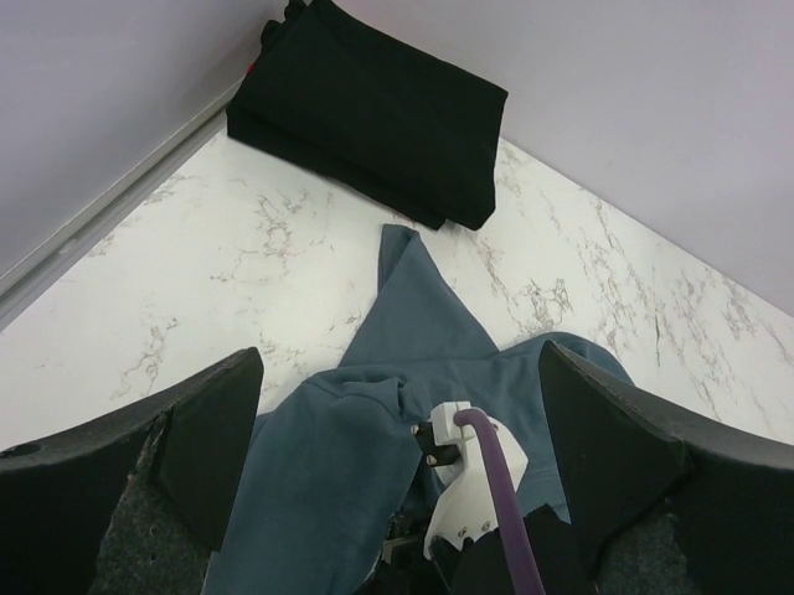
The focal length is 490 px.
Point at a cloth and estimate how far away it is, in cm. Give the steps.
Location: (338, 98)
Endpoints: (258, 58), (493, 165)
Span in the image = sqrt((493 - 258)^2 + (165 - 58)^2) = 258 px
True span ≈ 27.7 cm
Distance from the camera = focal length * true span / span in the image = 490 * 27.7 / 258 = 52.6 cm
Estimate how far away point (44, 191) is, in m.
0.386
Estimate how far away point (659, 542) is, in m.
0.080
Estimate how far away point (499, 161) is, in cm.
70.0
